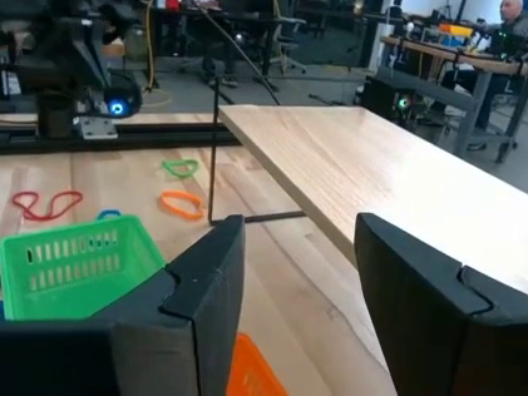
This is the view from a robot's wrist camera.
Find the offset of the green tray near x=73, y=266 from the fingertip point, expressed in the gripper frame. Tell me briefly.
It's 18.7 cm to the left, 15.5 cm down and 21.4 cm forward.
